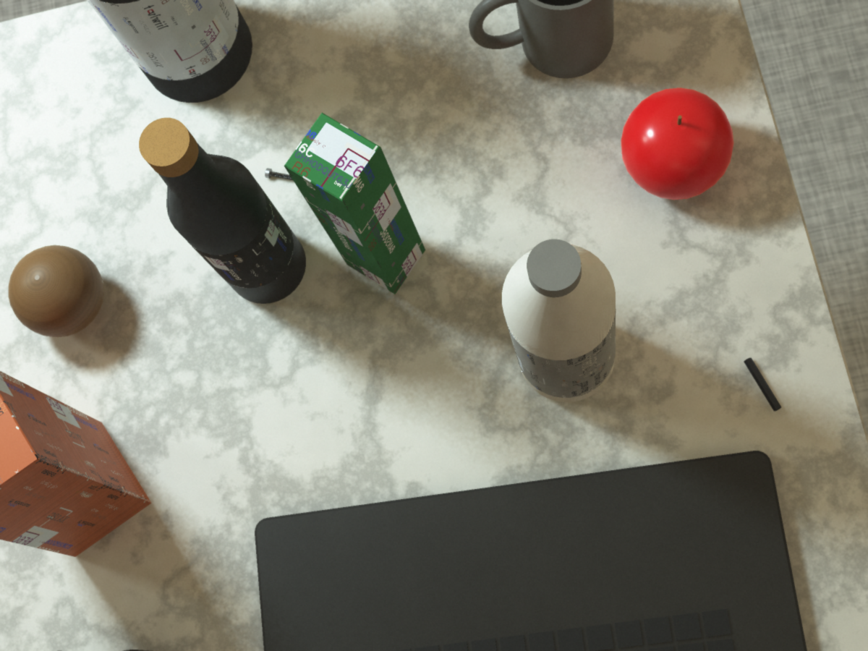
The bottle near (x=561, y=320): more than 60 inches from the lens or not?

No

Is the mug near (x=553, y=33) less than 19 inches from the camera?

No

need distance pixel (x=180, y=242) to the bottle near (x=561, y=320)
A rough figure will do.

Roughly 14 inches

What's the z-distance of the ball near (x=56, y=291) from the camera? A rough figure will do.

Roughly 36 inches

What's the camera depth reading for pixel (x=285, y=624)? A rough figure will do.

Roughly 35 inches

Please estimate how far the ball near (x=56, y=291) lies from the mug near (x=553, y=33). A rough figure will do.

Roughly 15 inches

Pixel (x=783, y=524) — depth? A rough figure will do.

Roughly 34 inches

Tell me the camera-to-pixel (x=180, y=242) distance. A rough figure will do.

Roughly 39 inches

